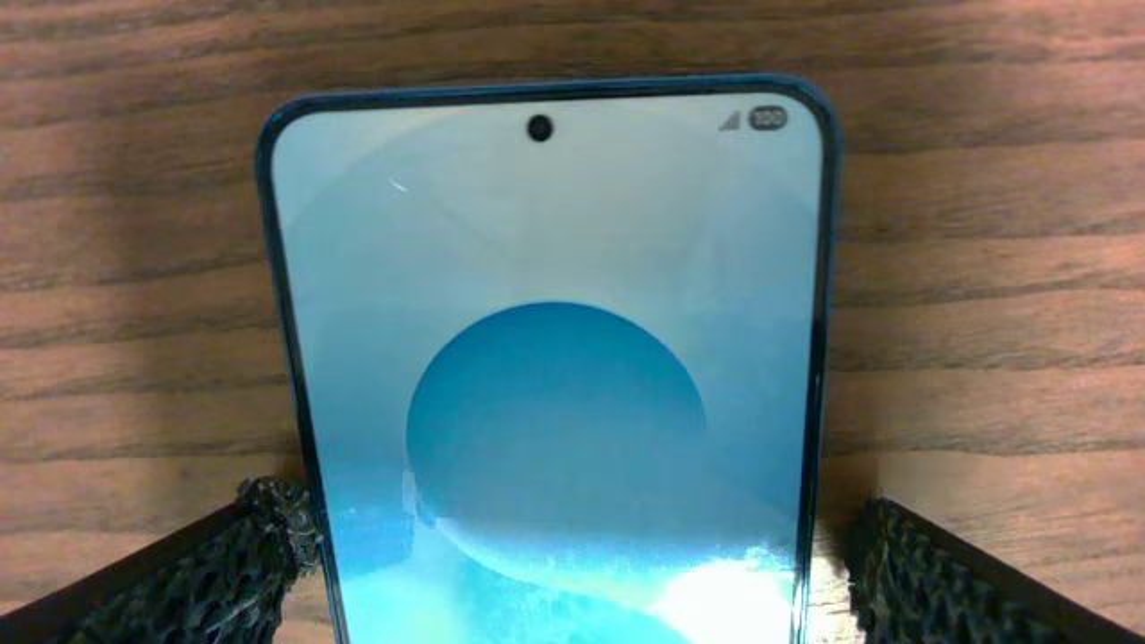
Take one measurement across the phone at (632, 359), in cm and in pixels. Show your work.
True size ~ 7.7 cm
Endpoints: (290, 359), (823, 359)
Size in the image = 823 - 290 = 533 px
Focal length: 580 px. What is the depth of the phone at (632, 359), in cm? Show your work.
Depth = focal length * true size / size in the image = 580 * 7.7 / 533 = 8.4 cm
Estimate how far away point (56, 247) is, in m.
0.088
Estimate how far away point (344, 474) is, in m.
0.088
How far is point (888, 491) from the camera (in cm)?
9.7
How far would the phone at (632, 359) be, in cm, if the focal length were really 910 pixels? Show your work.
Depth = focal length * true size / size in the image = 910 * 7.7 / 533 = 13.1 cm
